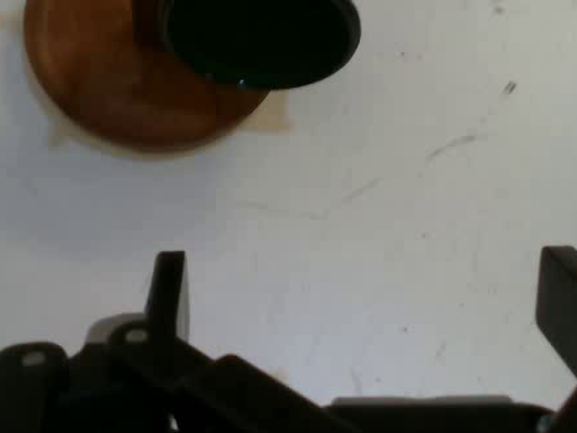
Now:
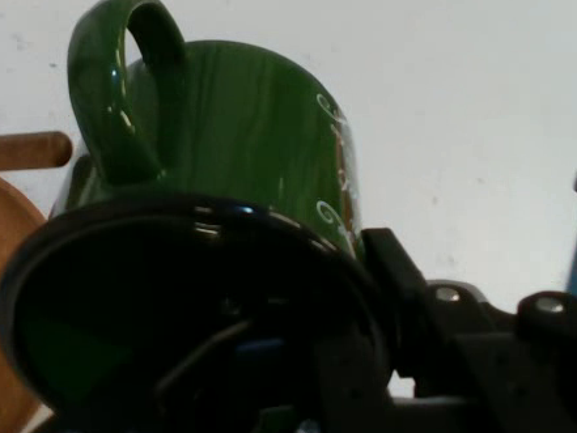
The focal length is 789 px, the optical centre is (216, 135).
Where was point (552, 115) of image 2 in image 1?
out of view
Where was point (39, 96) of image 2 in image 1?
out of view
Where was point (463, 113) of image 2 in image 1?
out of view
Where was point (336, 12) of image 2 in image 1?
out of view
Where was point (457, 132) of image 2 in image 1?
out of view
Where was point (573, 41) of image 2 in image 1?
out of view
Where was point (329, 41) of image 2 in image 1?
out of view
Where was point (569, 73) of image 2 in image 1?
out of view
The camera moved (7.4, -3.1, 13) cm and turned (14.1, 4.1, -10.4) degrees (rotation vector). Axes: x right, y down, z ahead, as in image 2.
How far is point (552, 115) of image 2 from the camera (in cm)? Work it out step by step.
Match in image 1: out of view, so can't triangulate
Depth by eye ≈ 47.1 cm
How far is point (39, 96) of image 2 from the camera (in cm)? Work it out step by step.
Match in image 1: out of view, so can't triangulate
Depth by eye ≈ 41.1 cm
